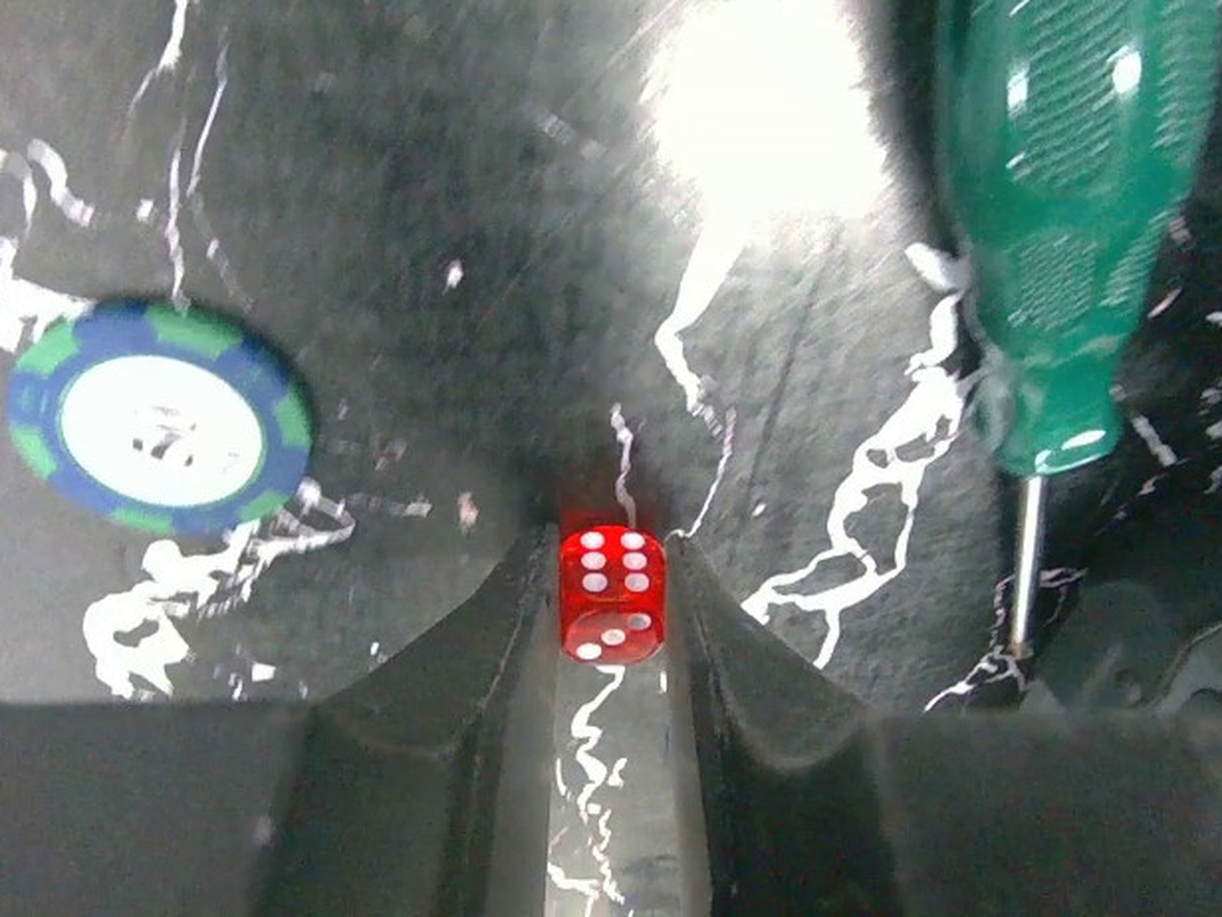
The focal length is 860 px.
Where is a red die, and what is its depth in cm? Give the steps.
Position in the image: (608, 554)
Edges: (612, 526), (612, 663)
Span in pixels = 663 - 526 = 137 px
True span: about 2.3 cm
Distance = focal length * true span / span in pixels = 860 * 2.3 / 137 = 14.4 cm
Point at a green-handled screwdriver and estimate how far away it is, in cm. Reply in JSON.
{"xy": [1076, 68], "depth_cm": 8.5}
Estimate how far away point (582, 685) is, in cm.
17.9
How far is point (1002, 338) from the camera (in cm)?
11.6
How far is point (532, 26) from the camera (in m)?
0.097
